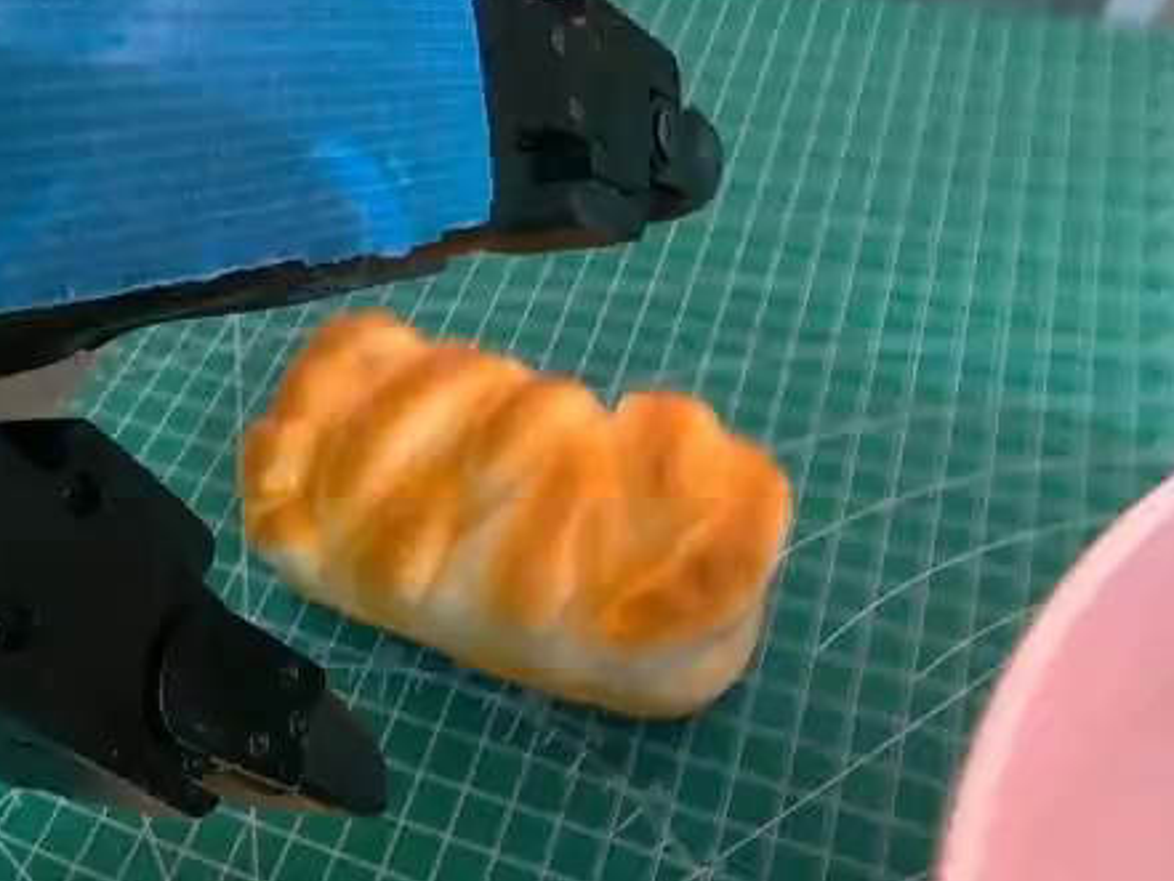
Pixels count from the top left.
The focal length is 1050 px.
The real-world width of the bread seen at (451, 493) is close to 5.9 cm.
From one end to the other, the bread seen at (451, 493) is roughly 10.9 cm.
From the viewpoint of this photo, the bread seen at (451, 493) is 20.1 cm away.
